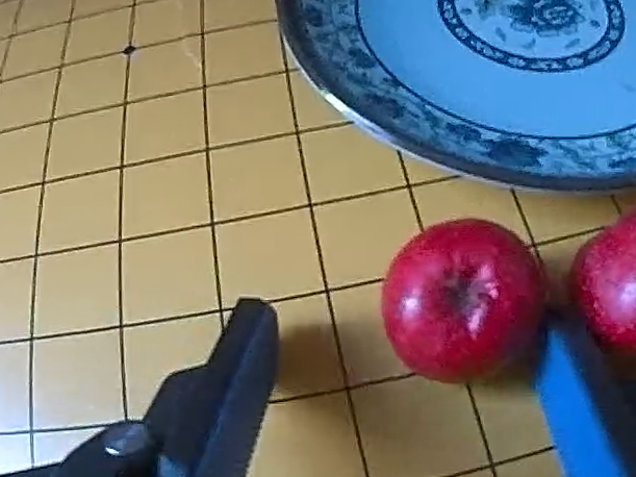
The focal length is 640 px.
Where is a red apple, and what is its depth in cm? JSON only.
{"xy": [464, 294], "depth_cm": 10.6}
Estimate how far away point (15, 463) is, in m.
0.107
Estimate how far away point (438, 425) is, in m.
0.117
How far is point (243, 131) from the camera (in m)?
0.161
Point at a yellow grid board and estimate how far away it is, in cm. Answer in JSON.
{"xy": [111, 157], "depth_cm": 15.6}
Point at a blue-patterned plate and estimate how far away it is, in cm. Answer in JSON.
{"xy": [522, 21], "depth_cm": 18.0}
